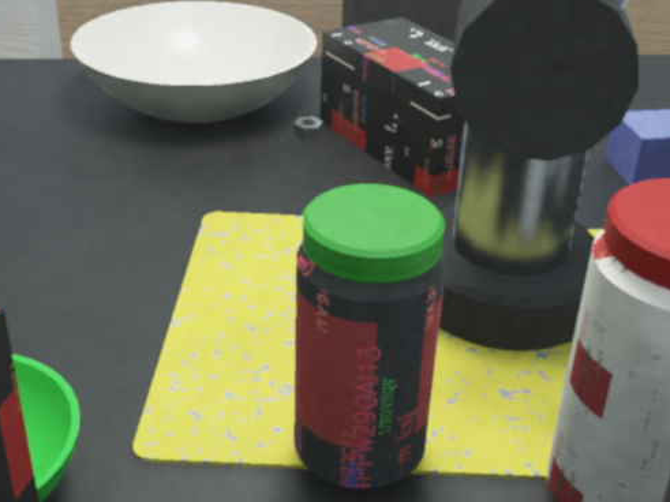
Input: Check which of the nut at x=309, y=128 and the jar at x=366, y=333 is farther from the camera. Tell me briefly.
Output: The nut, I'd say.
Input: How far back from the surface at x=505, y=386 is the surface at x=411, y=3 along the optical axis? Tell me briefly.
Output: Approximately 1.816 meters.
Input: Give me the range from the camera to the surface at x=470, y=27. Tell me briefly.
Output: 0.419 meters from the camera.
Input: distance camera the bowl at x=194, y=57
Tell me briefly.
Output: Estimated at 0.818 meters.
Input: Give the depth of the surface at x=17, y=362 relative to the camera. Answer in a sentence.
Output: I'd say 0.432 meters.
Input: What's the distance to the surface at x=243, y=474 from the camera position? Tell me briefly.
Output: About 0.423 meters.
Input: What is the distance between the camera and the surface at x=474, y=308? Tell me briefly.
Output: Somewhere near 0.489 meters.
